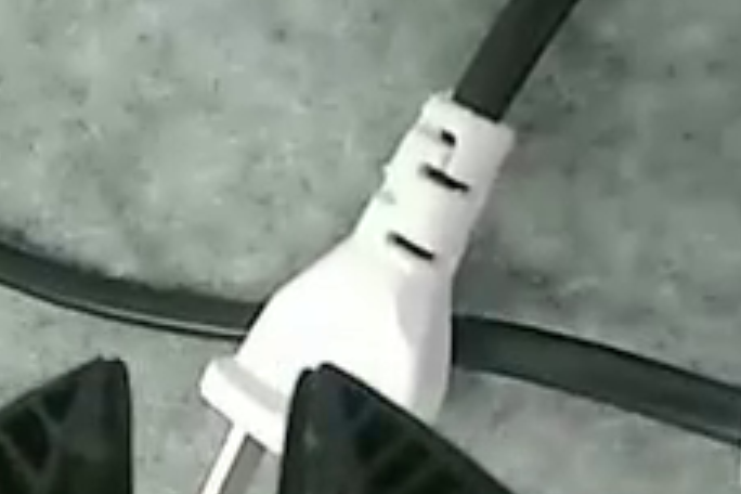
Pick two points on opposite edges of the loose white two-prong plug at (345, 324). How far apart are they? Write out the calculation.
Physical size ≈ 1.9 cm
Opposite edges: (292, 280), (440, 402)
Size in pixels = √((440 − 292)² + (402 − 280)²) = 192 px
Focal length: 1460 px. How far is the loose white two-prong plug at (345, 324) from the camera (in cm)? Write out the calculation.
Distance from the camera = focal length × physical size / size in pixels = 1460 × 1.9 / 192 = 14.4 cm
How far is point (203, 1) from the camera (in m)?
0.163
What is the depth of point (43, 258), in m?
0.178
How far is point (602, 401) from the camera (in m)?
0.142
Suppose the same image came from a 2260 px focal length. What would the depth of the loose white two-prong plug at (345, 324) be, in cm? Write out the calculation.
Distance from the camera = focal length × physical size / size in pixels = 2260 × 1.9 / 192 = 22.4 cm
